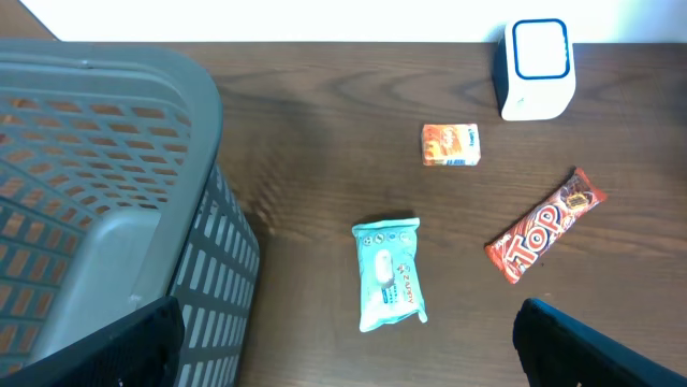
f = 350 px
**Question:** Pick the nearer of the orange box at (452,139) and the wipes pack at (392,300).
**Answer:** wipes pack

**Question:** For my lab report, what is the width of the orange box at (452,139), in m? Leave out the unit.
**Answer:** 0.076

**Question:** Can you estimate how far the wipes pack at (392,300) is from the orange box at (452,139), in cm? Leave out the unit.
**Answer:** 23.2

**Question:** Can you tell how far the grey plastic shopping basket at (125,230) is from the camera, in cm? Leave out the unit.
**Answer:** 46.0

